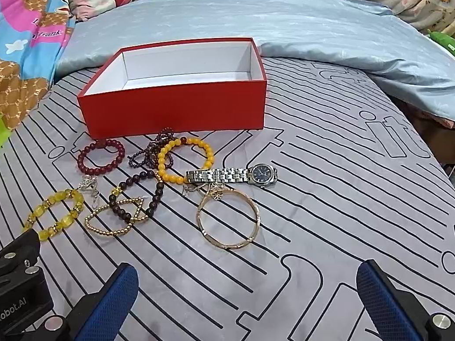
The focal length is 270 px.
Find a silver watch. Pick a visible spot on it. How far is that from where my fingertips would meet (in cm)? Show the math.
Where the fingertips would meet: pixel (249, 265), depth ~ 12.9 cm
Silver watch: pixel (232, 175), depth ~ 27.7 cm
Forward = object depth - fingertip depth = 27.7 - 12.9 = 14.8 cm
Right of the fingertips ~ -1.6 cm
Down from the fingertips ~ -5.2 cm
Total distance = sqrt(forward**2 + right**2 + down**2) = sqrt(14.8**2 + (-1.6)**2 + (-5.2)**2) = 15.8 cm
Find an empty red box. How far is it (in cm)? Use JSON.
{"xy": [175, 103], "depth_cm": 28.9}
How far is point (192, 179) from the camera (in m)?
0.261
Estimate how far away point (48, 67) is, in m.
0.439
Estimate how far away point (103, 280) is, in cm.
19.5
